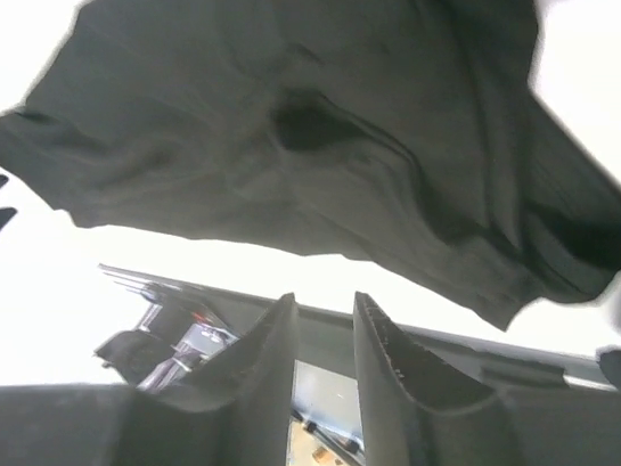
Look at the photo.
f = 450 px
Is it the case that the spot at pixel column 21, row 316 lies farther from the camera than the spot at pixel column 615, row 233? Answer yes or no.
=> yes
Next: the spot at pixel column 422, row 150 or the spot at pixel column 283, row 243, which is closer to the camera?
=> the spot at pixel column 422, row 150
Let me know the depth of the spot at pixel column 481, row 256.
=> 21.0 centimetres
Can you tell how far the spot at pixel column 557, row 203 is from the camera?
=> 19.1 centimetres
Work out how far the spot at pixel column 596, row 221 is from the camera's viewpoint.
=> 18.4 centimetres
